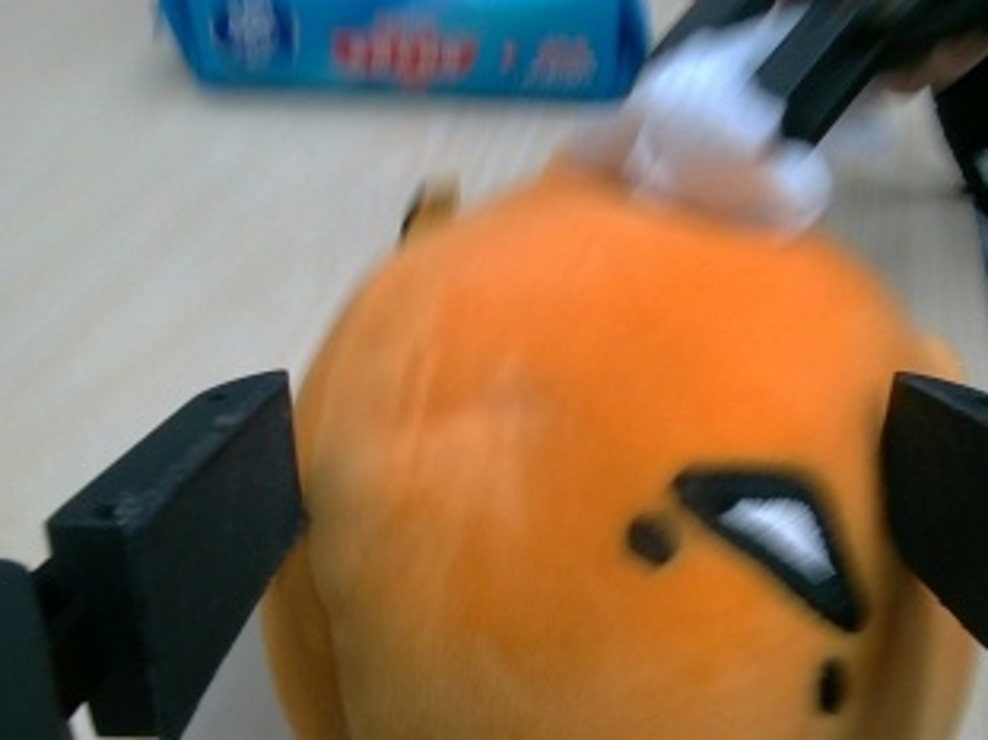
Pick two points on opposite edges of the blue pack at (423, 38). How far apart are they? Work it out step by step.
Actual span ~ 20.2 cm
Edges: (176, 38), (646, 38)
Span in the image = 646 - 176 = 470 px
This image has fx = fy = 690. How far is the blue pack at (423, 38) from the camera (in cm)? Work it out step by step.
Distance = focal length * actual span / span in the image = 690 * 20.2 / 470 = 29.7 cm
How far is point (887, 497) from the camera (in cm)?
9.1
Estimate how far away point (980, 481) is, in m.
0.074
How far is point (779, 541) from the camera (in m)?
0.084
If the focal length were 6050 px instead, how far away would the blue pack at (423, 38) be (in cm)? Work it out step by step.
Distance = focal length * actual span / span in the image = 6050 * 20.2 / 470 = 260.0 cm
